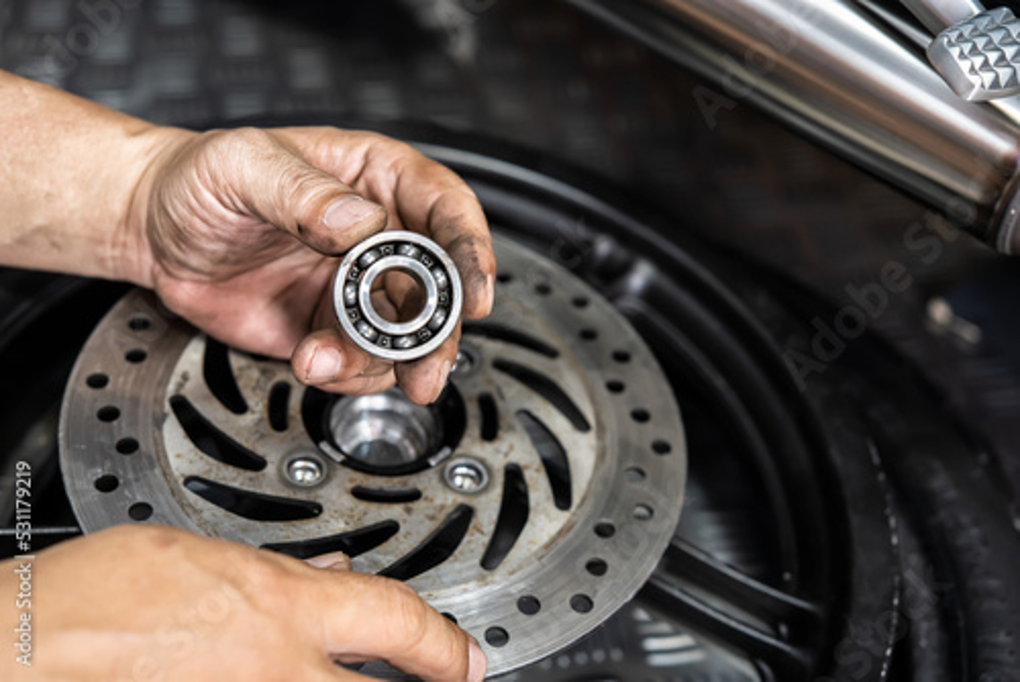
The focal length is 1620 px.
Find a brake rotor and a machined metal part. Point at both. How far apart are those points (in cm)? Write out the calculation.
Brake rotor: pixel (404, 472), depth ≈ 53.8 cm
Machined metal part: pixel (423, 274), depth ≈ 49.4 cm
Gap in the image plane ≈ 6.5 cm
Depth gap = 53.8 - 49.4 = 4.4 cm
Distance = sqrt(gap in the image plane^2 + depth gap^2) = sqrt(6.5^2 + 4.4^2) = 7.8 cm
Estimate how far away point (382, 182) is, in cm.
56.6
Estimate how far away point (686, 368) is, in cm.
61.0
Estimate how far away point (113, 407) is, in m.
0.531
